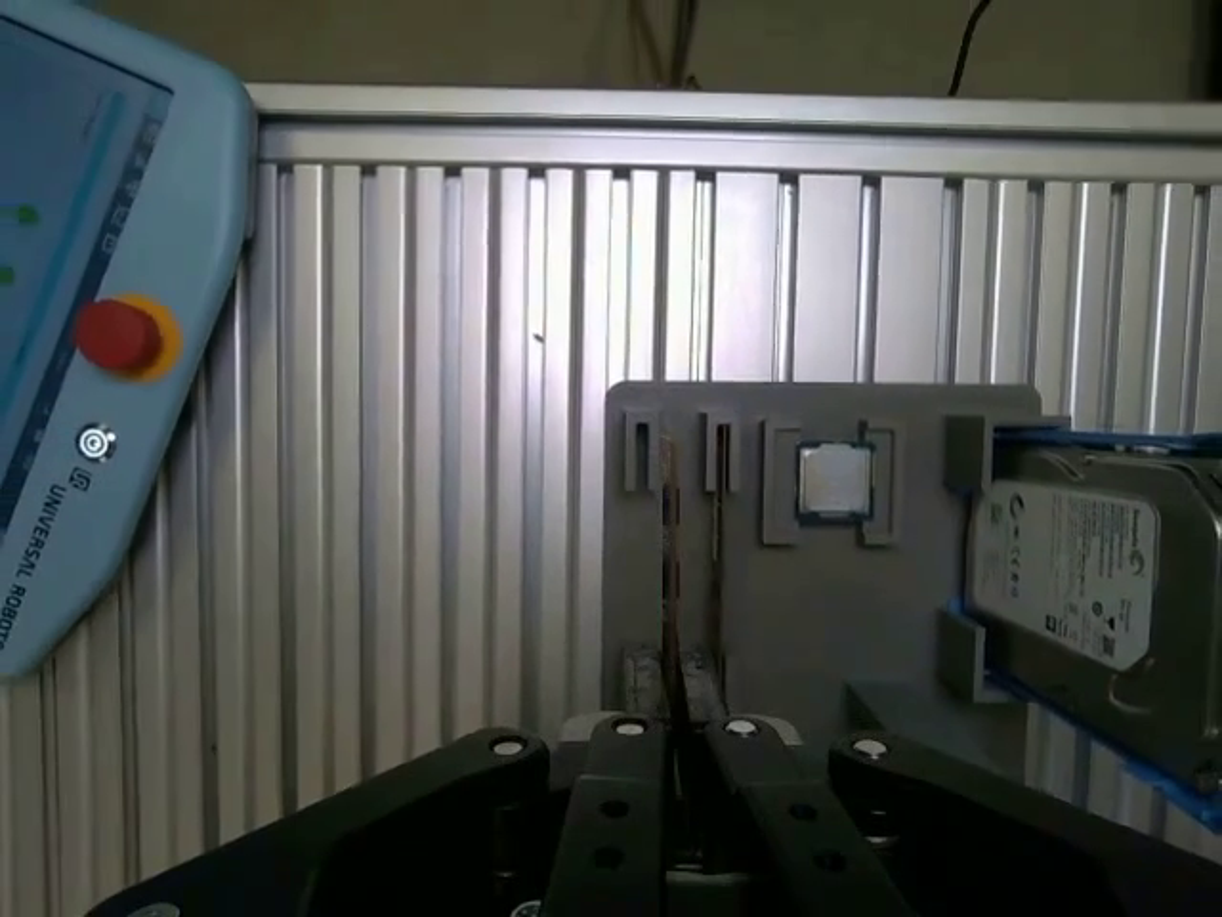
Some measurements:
Q1. Compared with the spot now at the image centre, does the square silver processor chip near (833,469) slip out of the picture earlier or later when the camera turns left?
A1. earlier

Q2. Which way should the hard drive slide to get farther from the centre of the photo, right or left?
A2. right

Q3. Would the hard drive be cut away before the middle if you cropped the photo bit by bit from its left side?
A3. no

Q4. Is the square silver processor chip near (833,469)'s pixel x-coordinate greater than half the image width?
A4. yes

